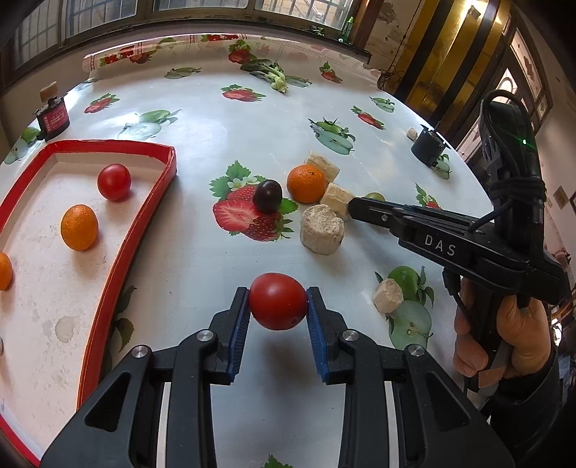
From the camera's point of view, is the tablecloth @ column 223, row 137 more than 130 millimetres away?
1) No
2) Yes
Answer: 2
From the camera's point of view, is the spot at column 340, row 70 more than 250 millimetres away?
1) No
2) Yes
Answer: 2
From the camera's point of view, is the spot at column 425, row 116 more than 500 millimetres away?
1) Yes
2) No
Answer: 1
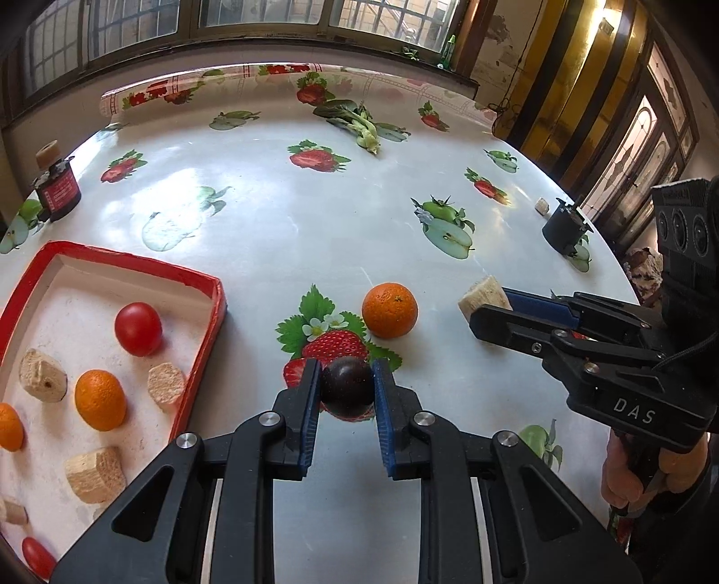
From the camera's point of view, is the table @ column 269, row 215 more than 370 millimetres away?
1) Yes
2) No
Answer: 2
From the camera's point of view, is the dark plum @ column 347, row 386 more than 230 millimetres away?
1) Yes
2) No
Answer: 2
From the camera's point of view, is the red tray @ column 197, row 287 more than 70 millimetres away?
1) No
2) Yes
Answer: 2
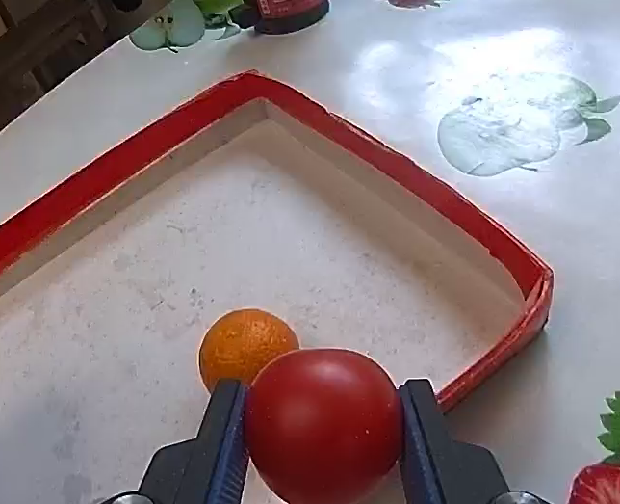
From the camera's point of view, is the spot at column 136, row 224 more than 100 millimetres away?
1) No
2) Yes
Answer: 2
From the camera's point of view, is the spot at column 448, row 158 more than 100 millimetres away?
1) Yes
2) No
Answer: 1
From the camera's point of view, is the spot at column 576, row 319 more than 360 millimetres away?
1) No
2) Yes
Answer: 1
